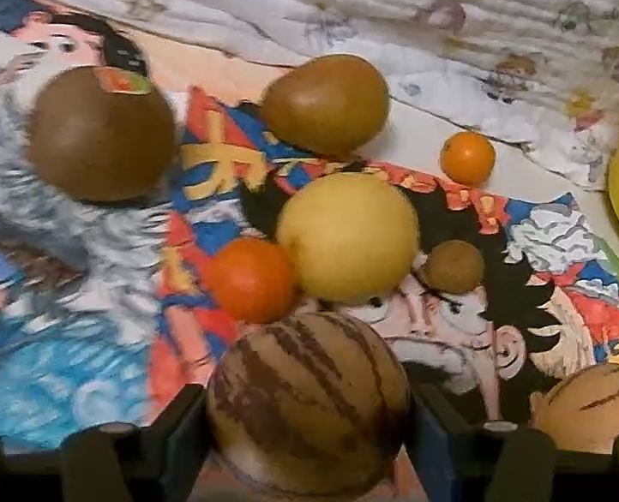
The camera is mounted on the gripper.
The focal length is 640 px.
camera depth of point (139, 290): 0.238 m
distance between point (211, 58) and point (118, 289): 0.177 m
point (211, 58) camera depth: 0.357 m
